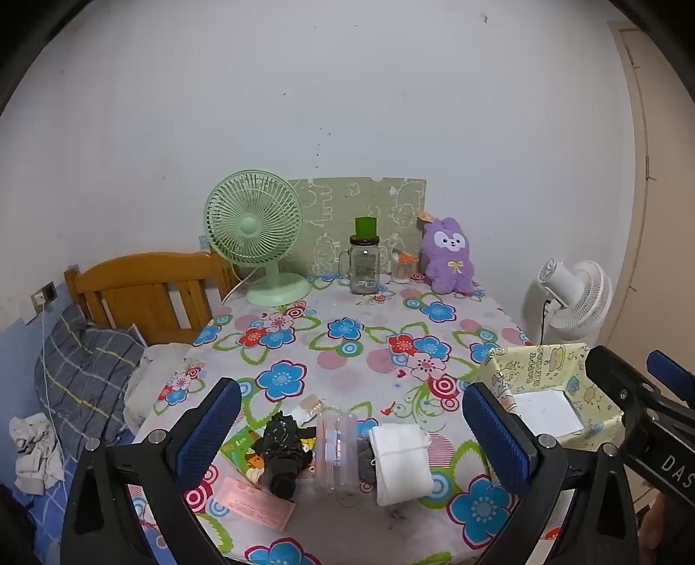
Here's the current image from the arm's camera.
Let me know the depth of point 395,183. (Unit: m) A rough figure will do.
around 0.68 m
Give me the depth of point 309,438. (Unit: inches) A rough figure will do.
around 11 in
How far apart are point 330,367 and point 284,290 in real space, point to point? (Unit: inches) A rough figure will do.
around 12 in
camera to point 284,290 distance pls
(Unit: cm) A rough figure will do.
around 66 cm
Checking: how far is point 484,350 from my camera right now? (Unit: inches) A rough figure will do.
around 18 in
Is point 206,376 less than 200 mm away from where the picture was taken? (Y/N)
N
